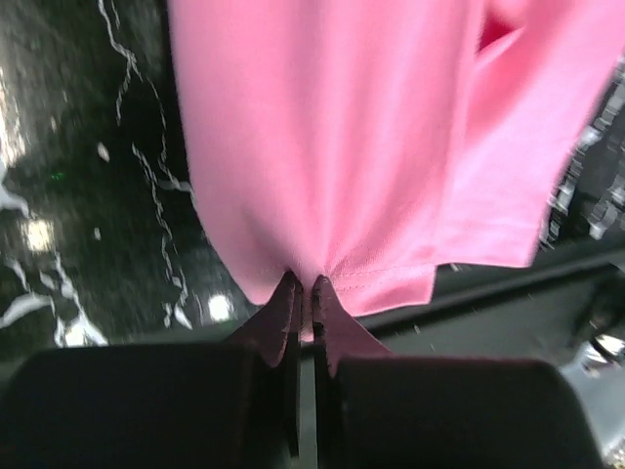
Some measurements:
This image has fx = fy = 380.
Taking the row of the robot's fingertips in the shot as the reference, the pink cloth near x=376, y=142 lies above it.
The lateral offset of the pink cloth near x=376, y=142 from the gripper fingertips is 2.8 centimeters to the right.
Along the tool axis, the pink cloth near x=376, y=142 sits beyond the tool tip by 5.2 centimeters.
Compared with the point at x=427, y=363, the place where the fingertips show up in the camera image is higher.
